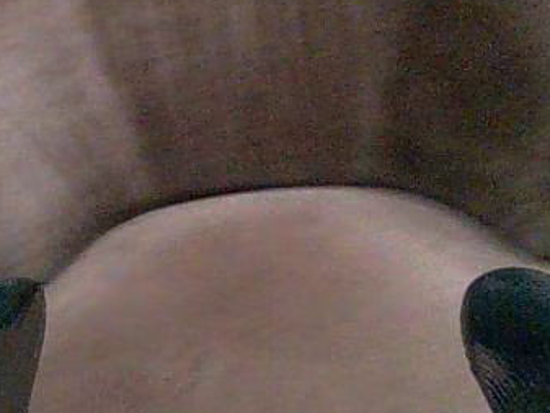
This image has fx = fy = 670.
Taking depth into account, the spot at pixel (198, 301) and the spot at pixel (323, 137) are 29.8cm apart.
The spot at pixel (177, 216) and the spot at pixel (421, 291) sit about 33.5cm from each other.
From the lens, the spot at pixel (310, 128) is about 88.1cm away.
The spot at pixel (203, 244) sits 80.1cm from the camera.
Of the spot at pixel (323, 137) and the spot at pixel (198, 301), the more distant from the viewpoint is the spot at pixel (323, 137).
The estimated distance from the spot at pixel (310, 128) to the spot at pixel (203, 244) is 21.2cm.
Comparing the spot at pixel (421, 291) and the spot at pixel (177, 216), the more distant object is the spot at pixel (177, 216).
